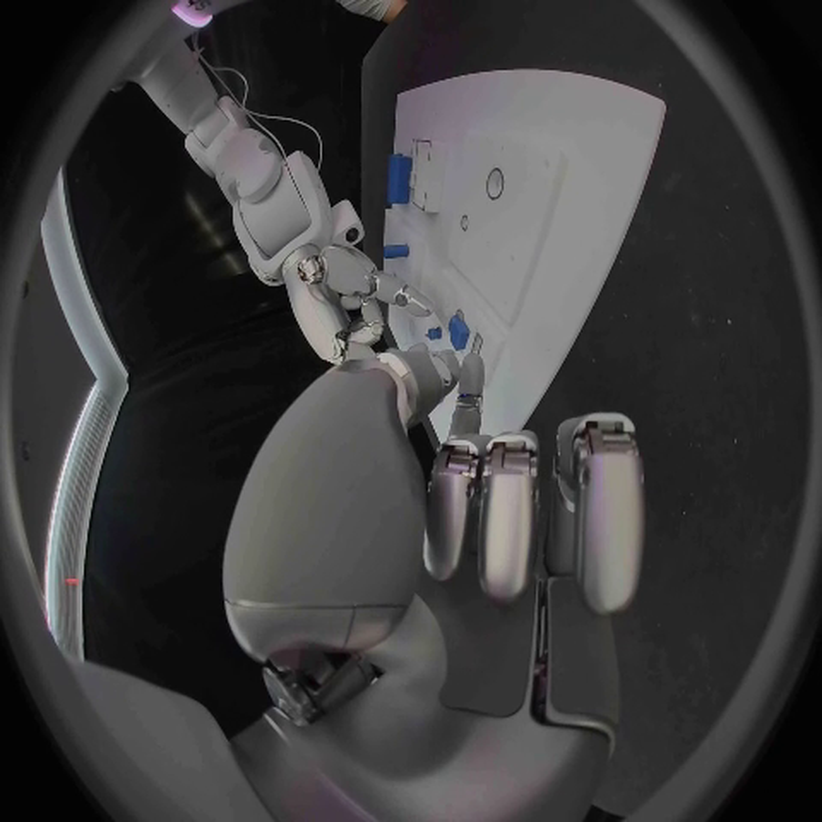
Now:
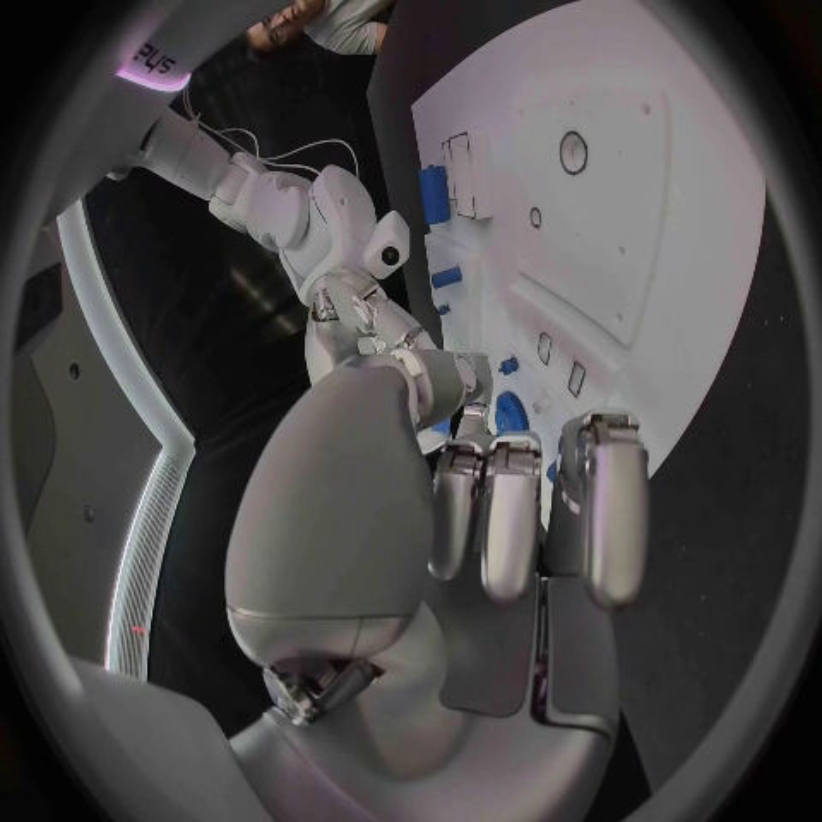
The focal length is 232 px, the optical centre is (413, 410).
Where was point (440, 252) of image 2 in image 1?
[395, 228]
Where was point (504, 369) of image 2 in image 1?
[430, 335]
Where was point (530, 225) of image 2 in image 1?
[460, 227]
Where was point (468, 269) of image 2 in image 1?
[414, 248]
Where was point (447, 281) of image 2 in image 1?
[397, 255]
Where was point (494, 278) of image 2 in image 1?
[432, 260]
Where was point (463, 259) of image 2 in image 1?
[411, 239]
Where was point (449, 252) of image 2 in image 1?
[402, 230]
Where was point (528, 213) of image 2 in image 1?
[460, 218]
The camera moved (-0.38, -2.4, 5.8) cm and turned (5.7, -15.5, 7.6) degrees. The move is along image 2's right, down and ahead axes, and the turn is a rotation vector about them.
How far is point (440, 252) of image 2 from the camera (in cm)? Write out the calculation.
In image 1: (395, 228)
Lens distortion: too large to triangulate
Depth ≈ 29.5 cm
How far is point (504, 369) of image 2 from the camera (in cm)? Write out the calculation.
In image 1: (430, 335)
Lens distortion: too large to triangulate
Depth ≈ 23.1 cm
